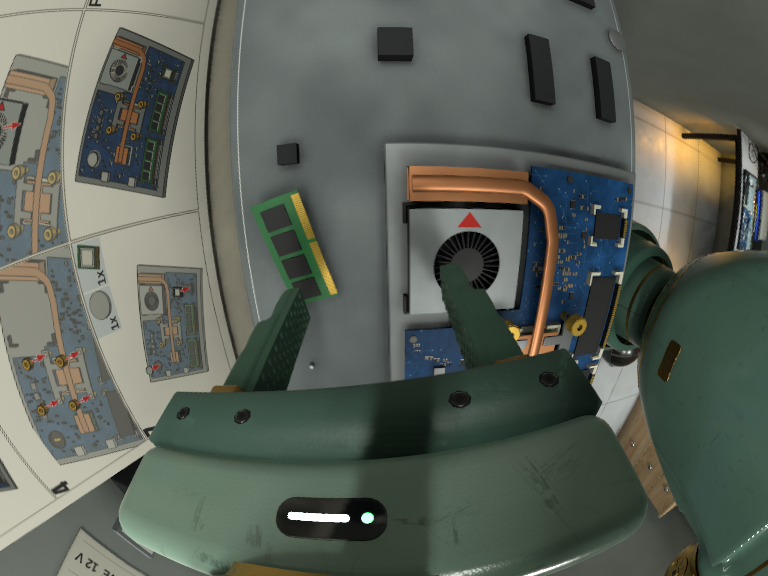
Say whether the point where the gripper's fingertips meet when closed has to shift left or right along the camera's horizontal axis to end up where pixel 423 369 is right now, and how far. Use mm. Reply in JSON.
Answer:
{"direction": "right", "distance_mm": 33}

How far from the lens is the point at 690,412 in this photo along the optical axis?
0.204 m

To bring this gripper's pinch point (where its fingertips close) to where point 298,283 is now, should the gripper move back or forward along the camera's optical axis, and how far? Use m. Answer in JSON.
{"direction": "forward", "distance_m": 0.022}

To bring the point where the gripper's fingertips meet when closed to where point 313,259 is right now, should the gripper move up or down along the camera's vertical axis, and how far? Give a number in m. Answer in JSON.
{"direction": "up", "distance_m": 0.019}

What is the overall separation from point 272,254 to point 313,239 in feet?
0.090

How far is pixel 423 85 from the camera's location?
0.467 ft

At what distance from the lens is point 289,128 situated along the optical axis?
0.487ft

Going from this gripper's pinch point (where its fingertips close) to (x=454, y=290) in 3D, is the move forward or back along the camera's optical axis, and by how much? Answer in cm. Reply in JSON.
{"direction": "back", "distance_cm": 3.1}

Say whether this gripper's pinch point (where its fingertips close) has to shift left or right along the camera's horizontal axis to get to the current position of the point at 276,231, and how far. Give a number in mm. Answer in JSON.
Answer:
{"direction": "left", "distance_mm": 55}

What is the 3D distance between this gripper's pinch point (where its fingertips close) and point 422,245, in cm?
3.7

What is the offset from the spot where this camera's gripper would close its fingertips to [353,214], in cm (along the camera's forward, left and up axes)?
(1.6, 1.2, 4.6)

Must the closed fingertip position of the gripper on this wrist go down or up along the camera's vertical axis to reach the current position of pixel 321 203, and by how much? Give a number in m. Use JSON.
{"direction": "up", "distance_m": 0.052}

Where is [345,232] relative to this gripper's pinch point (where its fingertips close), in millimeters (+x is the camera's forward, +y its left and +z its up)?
(20, 17, 36)

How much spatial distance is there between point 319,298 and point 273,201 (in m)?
0.067

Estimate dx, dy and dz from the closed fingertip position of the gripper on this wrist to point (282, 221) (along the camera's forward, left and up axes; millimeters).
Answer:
(2, 50, 40)

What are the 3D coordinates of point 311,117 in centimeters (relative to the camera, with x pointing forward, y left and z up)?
(14.7, 4.2, 9.9)

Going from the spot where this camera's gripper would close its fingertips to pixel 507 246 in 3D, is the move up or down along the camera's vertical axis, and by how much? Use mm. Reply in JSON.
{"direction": "up", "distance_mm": 26}

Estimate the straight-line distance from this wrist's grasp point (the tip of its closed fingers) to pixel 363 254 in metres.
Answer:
0.034

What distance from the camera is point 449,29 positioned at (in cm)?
12.8
